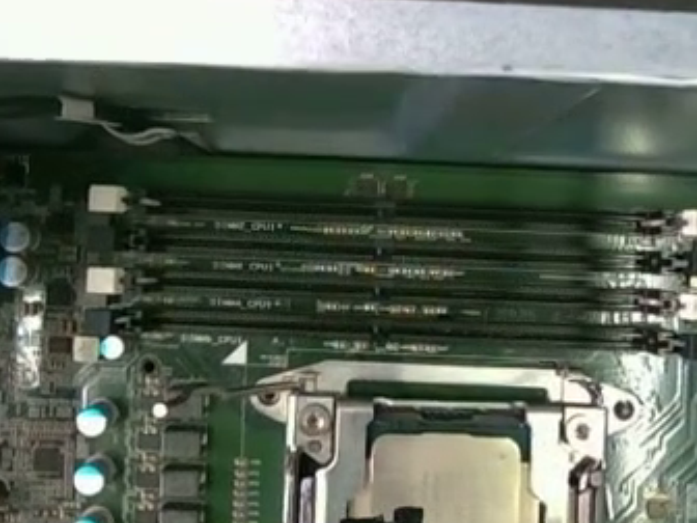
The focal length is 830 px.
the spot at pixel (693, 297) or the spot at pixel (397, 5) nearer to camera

spot at pixel (397, 5)

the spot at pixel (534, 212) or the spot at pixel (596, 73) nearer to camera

spot at pixel (596, 73)

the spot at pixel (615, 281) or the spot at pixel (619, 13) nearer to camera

spot at pixel (619, 13)

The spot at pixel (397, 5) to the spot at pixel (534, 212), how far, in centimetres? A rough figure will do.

15

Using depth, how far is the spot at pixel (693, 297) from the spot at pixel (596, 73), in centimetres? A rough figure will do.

15

